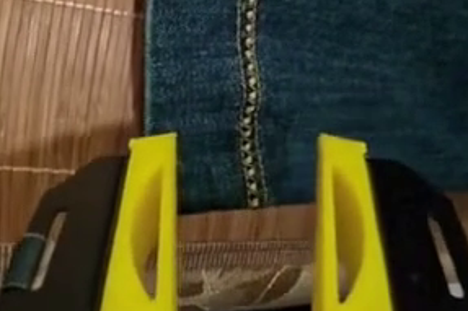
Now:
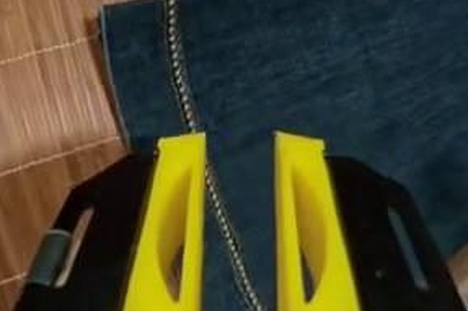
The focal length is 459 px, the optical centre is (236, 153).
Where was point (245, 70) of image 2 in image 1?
out of view
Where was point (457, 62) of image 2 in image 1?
out of view
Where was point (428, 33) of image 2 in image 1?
out of view
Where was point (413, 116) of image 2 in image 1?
out of view
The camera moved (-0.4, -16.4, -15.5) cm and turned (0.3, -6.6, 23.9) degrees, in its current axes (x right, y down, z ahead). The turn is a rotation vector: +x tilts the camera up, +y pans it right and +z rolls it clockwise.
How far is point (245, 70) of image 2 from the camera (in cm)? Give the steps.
In image 1: out of view, so can't triangulate
Estimated depth ≈ 34.7 cm
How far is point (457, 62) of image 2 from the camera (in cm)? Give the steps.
In image 1: out of view, so can't triangulate
Estimated depth ≈ 45.2 cm
